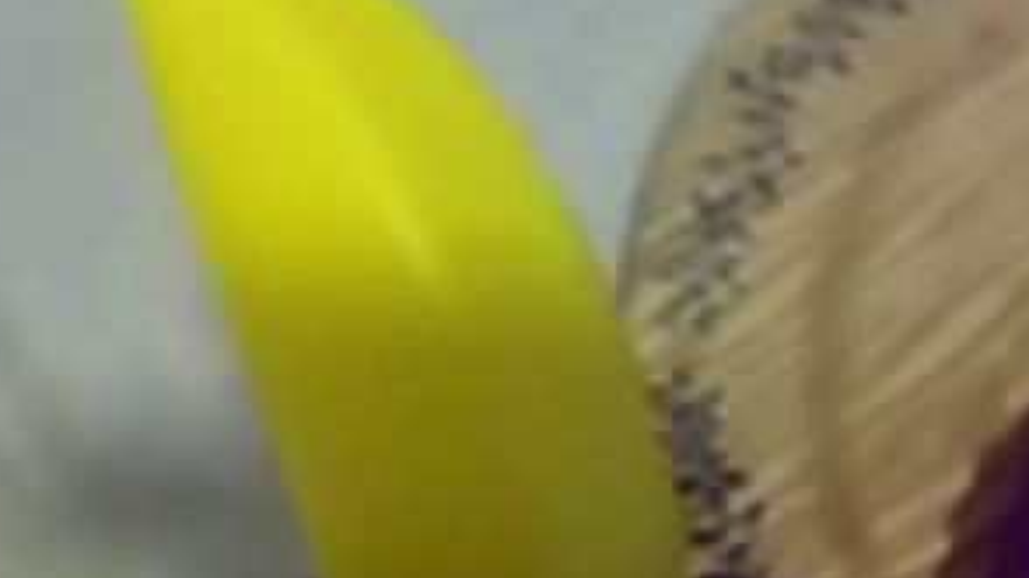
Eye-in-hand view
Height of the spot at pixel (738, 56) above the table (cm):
1.5
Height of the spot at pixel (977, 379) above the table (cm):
0.0
